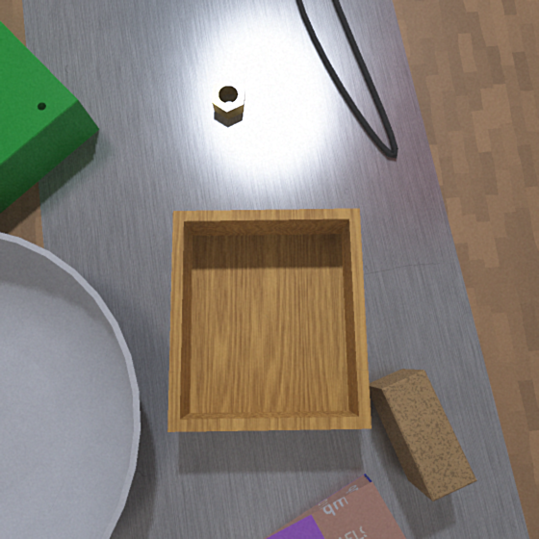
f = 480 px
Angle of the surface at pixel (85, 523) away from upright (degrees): 44
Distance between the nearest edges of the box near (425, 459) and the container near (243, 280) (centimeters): 0.5
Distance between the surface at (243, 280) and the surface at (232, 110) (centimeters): 10.4
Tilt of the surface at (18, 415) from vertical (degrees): 90
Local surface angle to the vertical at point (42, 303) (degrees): 54
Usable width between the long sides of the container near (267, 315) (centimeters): 8.6
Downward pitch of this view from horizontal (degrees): 79
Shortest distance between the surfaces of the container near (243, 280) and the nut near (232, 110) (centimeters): 7.0
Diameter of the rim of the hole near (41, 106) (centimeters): 0.5
